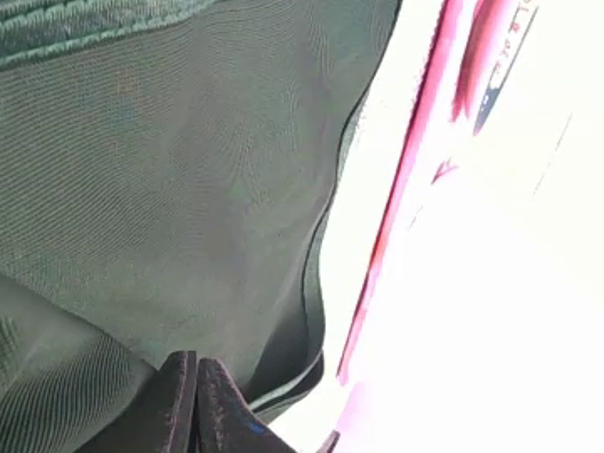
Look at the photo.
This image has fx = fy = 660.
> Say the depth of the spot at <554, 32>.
From the look of it, the spot at <554, 32> is 0.677 metres from the camera.
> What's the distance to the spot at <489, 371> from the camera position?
Measured from the camera, the spot at <489, 371> is 0.770 metres away.
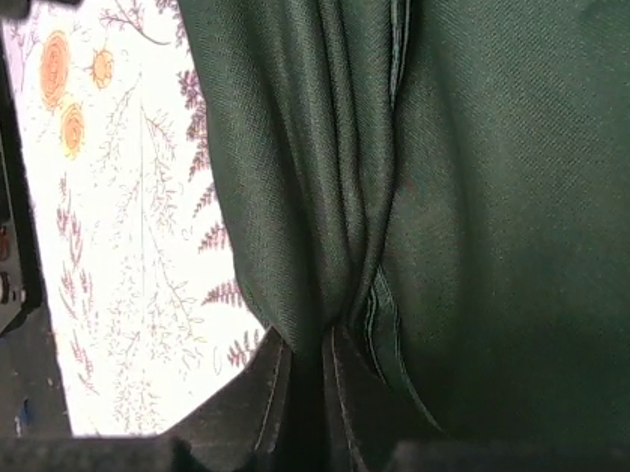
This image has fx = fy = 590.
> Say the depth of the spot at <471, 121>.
From the look of it, the spot at <471, 121> is 0.128 metres from the camera.
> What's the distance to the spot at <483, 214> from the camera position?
Measured from the camera, the spot at <483, 214> is 0.126 metres away.
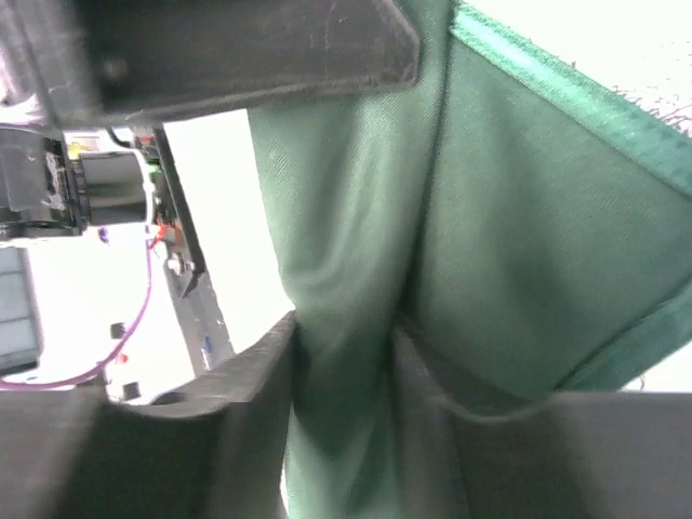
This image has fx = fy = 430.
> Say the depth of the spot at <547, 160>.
From the look of it, the spot at <547, 160> is 0.100 metres from the camera.
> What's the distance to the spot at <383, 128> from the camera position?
Measured from the camera, the spot at <383, 128> is 0.118 metres away.
